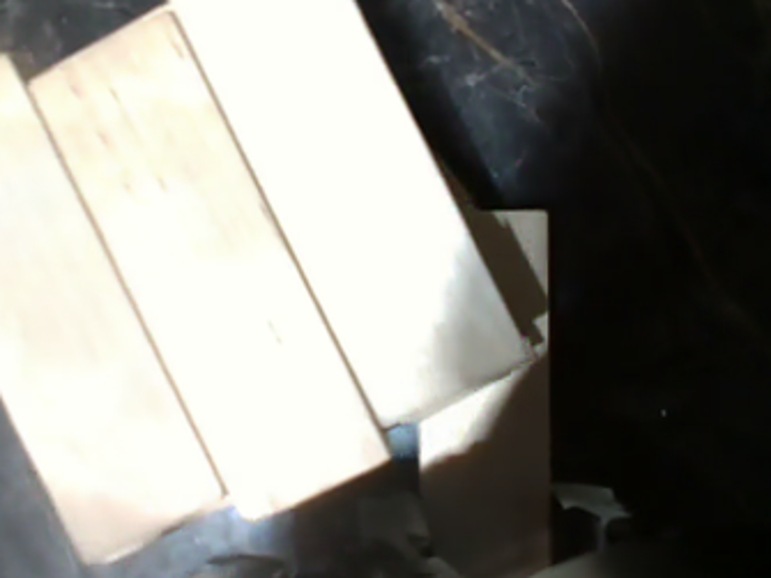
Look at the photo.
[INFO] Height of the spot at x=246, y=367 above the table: 0.072 meters.
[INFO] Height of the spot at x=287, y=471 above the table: 0.072 meters.
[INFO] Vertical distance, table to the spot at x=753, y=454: 0.000 meters.
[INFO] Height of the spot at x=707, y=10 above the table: 0.000 meters.
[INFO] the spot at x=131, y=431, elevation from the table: 0.072 meters.
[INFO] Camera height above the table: 0.225 meters.
